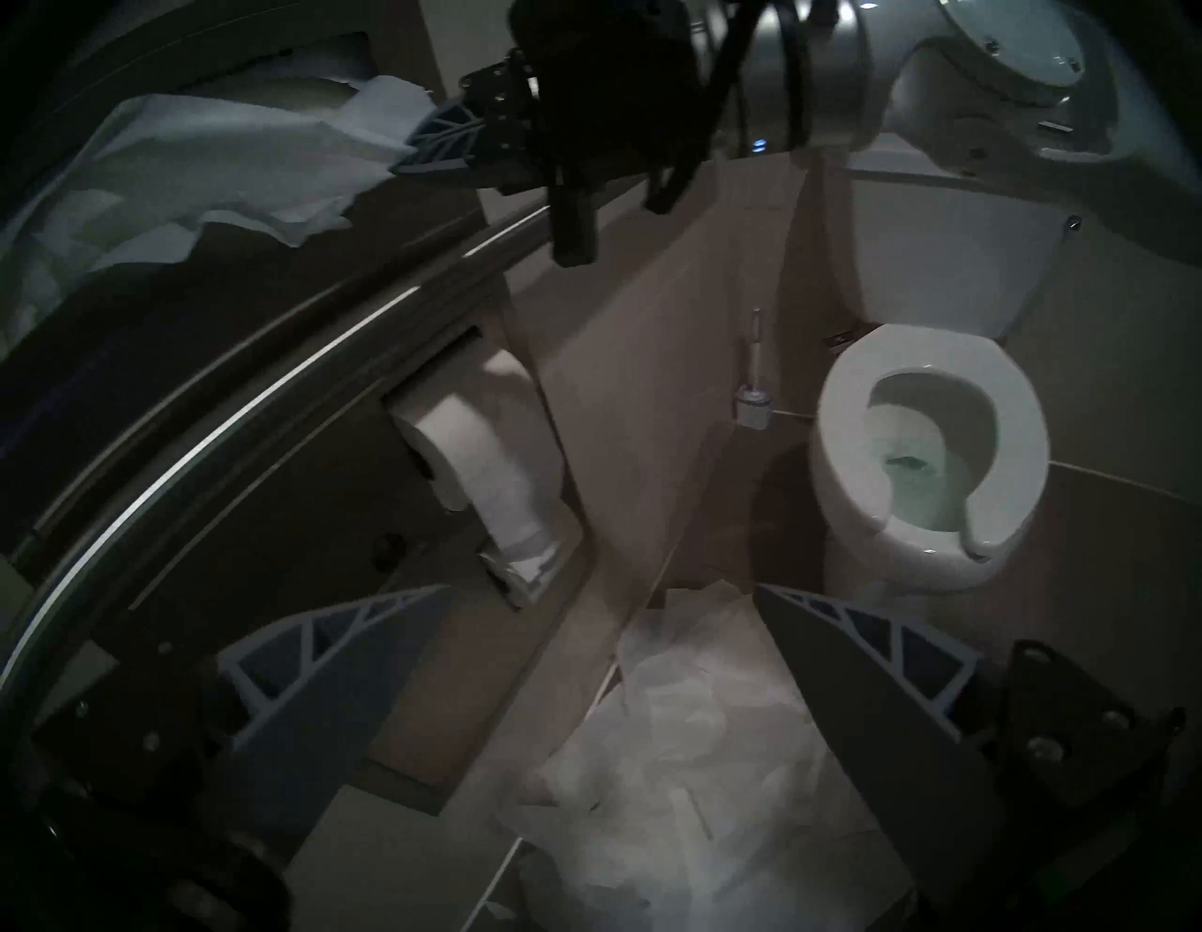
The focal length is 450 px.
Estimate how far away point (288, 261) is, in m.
0.27
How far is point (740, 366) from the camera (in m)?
1.32
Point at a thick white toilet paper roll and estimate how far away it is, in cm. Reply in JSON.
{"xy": [473, 419], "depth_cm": 39.0}
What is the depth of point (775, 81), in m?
0.15
